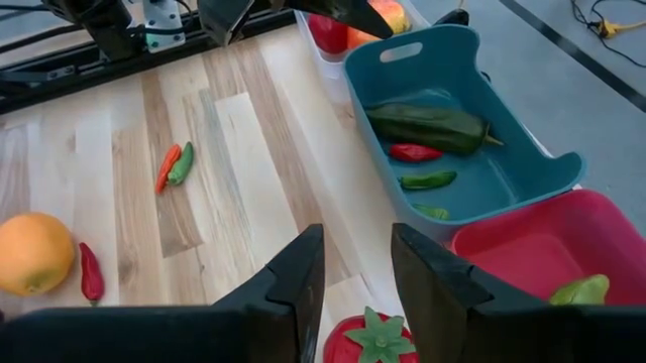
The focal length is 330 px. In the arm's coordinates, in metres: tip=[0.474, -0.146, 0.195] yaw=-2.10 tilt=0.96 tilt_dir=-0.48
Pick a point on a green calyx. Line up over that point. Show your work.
Green calyx: at (372, 341)
Where the gripper would land: (360, 323)
Gap right in the image ≈ 0.007 m
Gap up in the image ≈ -0.011 m
Image right, in the arm's axes = (cos(yaw), sin(yaw)) = (cos(-2.10), sin(-2.10)) = (-0.505, -0.863)
Image up, in the arm's axes = (-sin(yaw), cos(yaw)) = (0.863, -0.505)
Move = gap right * image right + gap up * image up = 0.007 * (-0.505, -0.863) + (-0.011) * (0.863, -0.505) = (-0.013, 0.000) m
New position = tip + move = (0.474, -0.146) + (-0.013, 0.000) = (0.461, -0.146) m
Length of the move = sqrt((-0.013)^2 + 0.000^2) = 0.013 m
Lined up before moving (within 0.02 m)? 0.013 < 0.02, so yes
